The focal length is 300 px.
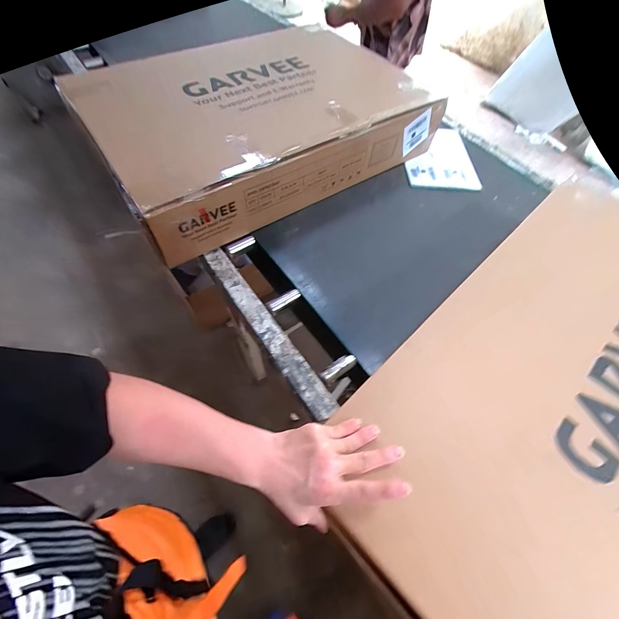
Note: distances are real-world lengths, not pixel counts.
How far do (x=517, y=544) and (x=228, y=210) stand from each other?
0.742m

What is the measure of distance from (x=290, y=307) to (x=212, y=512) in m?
0.935

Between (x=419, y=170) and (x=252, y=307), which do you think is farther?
(x=419, y=170)

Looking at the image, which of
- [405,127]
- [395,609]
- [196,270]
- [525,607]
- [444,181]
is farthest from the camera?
[196,270]

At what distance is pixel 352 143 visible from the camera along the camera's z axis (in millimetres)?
737

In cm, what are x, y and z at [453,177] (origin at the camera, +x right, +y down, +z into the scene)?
(43.3, -39.7, 90.2)

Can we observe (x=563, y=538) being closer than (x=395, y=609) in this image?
Yes

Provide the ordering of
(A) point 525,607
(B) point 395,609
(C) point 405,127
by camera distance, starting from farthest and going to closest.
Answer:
1. (B) point 395,609
2. (C) point 405,127
3. (A) point 525,607

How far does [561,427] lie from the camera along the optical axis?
402 millimetres

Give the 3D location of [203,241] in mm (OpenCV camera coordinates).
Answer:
(-243, -156, 687)

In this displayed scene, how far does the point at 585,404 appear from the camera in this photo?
1.364 ft

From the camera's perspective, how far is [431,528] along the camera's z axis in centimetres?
44.2

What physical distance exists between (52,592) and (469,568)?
1.529ft

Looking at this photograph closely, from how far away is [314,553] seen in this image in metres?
1.086

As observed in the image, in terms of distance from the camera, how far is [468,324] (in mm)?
470

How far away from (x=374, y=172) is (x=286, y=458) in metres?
0.818

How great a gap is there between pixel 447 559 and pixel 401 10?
5.653 feet

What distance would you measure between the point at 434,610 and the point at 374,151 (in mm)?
920

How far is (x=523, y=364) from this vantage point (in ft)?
1.471

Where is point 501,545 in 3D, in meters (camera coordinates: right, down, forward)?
(0.256, 0.315, 0.402)

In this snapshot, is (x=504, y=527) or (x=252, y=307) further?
(x=252, y=307)

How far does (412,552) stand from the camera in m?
0.434

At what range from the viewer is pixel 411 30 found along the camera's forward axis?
1.268m
